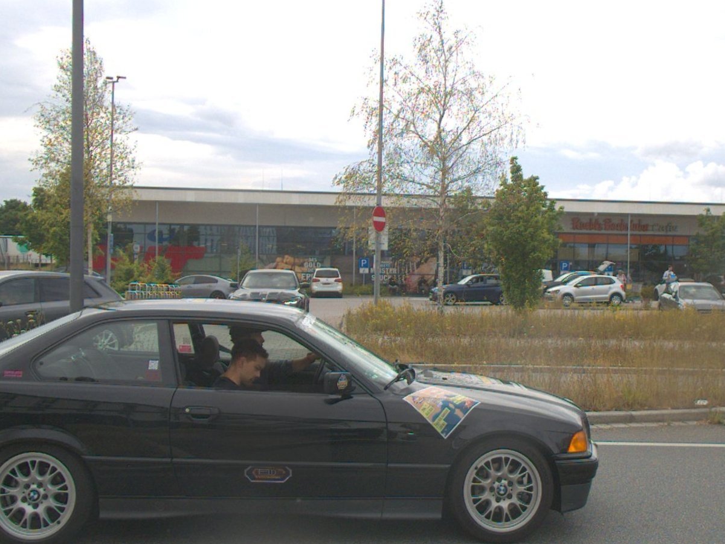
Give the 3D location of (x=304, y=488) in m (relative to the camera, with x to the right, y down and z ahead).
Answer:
(-0.33, 1.18, 5.63)

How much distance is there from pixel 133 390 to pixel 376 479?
1623mm

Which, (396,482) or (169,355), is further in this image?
(169,355)

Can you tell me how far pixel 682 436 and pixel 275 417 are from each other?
5.07 m

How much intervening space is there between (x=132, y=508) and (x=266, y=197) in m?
59.5

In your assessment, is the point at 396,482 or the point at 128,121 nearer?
the point at 396,482

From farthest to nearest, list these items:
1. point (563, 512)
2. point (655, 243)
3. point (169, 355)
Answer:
point (655, 243) → point (169, 355) → point (563, 512)

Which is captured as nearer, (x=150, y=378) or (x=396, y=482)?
(x=396, y=482)

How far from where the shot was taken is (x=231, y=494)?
5.55 meters

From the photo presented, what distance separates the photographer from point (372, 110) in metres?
24.6

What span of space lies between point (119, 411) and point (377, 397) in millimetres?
1481

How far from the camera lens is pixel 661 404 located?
10.2m

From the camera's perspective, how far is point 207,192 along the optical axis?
64180mm

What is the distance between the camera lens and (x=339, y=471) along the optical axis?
18.4 ft

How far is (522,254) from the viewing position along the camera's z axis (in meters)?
29.2

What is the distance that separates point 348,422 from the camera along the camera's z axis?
5687mm

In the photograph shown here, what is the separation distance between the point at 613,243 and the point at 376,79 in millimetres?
49417

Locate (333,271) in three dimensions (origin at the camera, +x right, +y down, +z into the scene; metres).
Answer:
(-1.72, -0.01, 57.98)

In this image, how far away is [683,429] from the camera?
31.1ft

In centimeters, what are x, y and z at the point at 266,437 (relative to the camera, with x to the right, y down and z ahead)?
(-54, 90, 562)

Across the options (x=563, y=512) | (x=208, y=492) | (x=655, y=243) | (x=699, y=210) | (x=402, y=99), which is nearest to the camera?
(x=208, y=492)

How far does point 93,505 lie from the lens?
18.3 feet

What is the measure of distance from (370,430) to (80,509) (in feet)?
5.56
